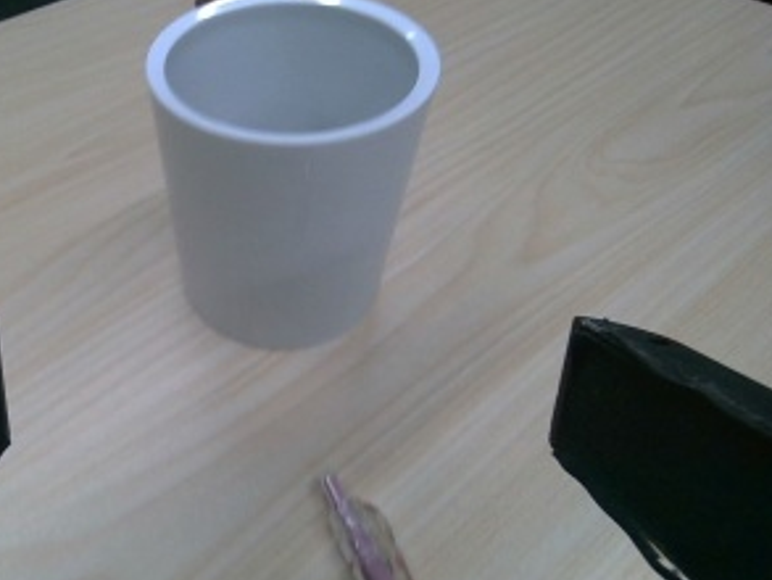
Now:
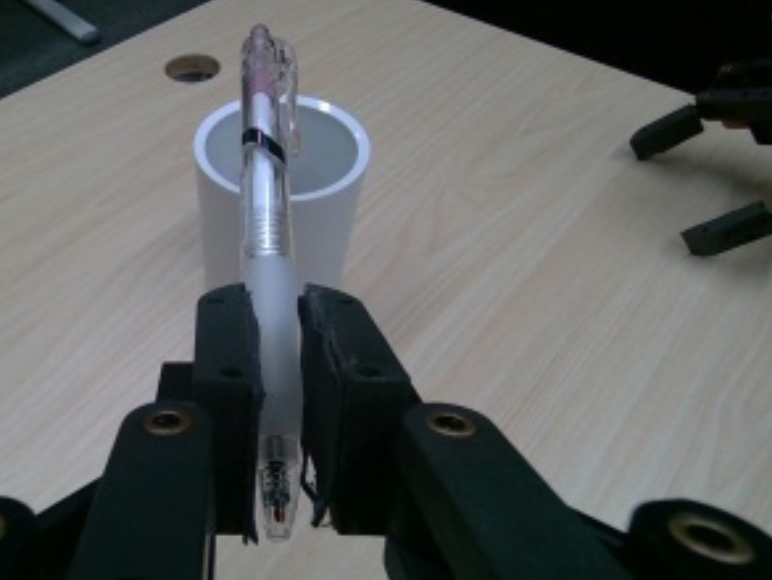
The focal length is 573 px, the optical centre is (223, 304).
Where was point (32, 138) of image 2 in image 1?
[12, 70]
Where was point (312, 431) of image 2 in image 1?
on the gripper
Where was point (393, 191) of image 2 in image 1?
[477, 169]
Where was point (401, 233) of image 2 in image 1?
[482, 229]
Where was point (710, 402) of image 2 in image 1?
out of view
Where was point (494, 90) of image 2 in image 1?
[640, 46]
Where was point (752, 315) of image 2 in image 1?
out of view
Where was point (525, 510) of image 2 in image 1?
on the gripper
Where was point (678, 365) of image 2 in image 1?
out of view
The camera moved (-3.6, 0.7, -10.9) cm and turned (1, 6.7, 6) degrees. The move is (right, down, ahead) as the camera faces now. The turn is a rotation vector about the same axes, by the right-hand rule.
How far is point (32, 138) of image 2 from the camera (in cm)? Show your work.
Same point in image 1: (12, 70)
Lens distortion: small
Without the rotation = (12, 70) rotated by (-1, -6.7, -6) degrees = (-91, 97)
Disparity in x = -91 - 32 = -123 px
Pixels from centre = -91 - 223 = -314 px
Depth = (focal length * move right - pixels from centre * move ahead) / disparity = (573 * (-3.6) - (-314) * (-10.9)) / (-123) = (-2062.8 - 3422.6) / (-123) = -5485.4 / (-123) = 44.6 cm
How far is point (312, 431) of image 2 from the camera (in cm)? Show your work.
Same point in image 1: it moves with the camera, so can't triangulate
Depth by eye ~ 9.1 cm
